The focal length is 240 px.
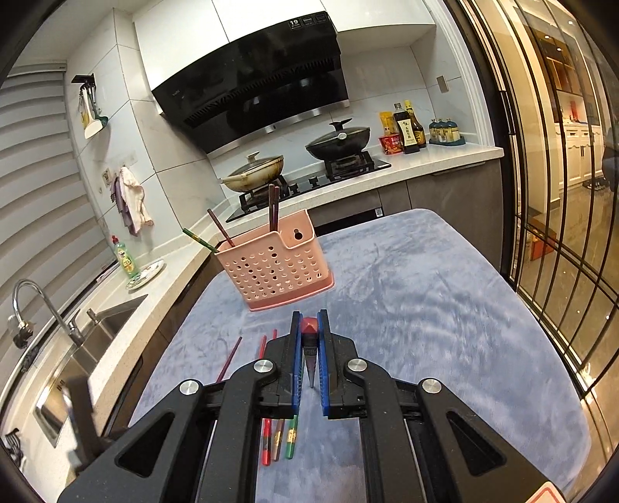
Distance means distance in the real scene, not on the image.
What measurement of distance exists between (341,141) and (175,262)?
81.3cm

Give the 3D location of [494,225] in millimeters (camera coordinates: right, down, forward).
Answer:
(882, -167, 901)

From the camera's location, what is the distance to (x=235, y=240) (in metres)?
0.460

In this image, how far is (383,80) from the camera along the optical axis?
107.3cm

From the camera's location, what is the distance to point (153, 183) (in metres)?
0.818

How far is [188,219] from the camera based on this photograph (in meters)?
0.983

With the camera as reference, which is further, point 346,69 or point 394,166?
point 346,69

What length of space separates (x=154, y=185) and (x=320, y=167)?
90.2 centimetres

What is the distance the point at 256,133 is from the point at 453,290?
50.14 inches

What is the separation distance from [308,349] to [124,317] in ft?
2.735

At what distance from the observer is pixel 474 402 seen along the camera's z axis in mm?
169

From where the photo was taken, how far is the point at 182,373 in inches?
14.63

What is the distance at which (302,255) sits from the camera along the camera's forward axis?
41.4 centimetres

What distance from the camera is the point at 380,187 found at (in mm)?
839

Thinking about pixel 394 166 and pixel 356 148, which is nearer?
pixel 394 166

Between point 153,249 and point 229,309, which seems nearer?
point 229,309

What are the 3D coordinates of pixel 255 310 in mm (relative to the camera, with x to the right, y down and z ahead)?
(-113, 102, 474)
